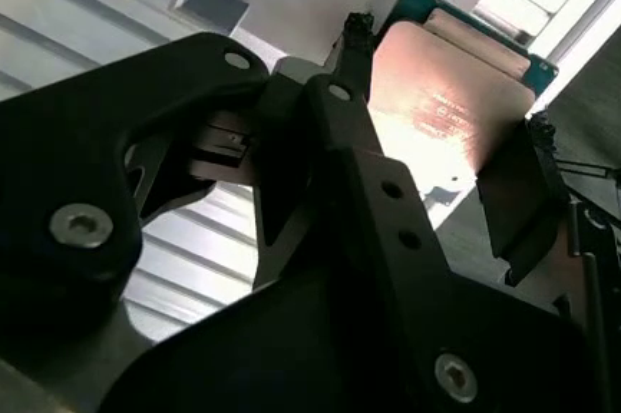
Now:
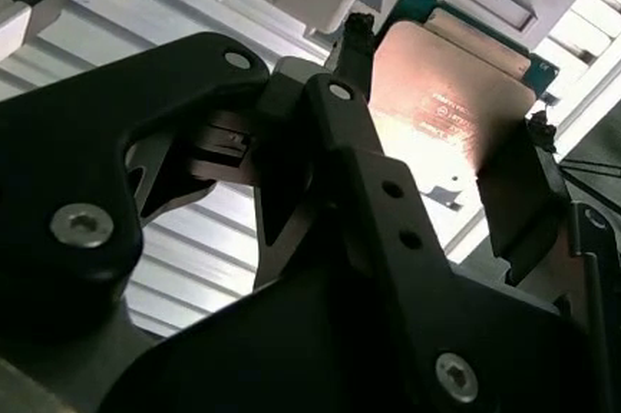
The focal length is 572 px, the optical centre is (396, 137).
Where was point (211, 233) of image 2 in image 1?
hidden
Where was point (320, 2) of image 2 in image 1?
out of view
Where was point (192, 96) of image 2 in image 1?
on the gripper
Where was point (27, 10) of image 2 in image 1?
out of view
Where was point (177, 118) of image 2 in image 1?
on the gripper
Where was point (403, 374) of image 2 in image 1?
on the gripper
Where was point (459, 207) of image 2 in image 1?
hidden
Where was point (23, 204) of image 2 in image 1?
on the gripper
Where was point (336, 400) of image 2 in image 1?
on the gripper
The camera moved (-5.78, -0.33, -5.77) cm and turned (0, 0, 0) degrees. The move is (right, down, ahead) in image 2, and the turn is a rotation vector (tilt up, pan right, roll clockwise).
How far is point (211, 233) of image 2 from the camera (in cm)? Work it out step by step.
Match in image 1: hidden, so can't triangulate
Estimated depth ≈ 49.3 cm
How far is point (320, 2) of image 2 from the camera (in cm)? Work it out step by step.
Match in image 1: out of view, so can't triangulate
Estimated depth ≈ 22.5 cm
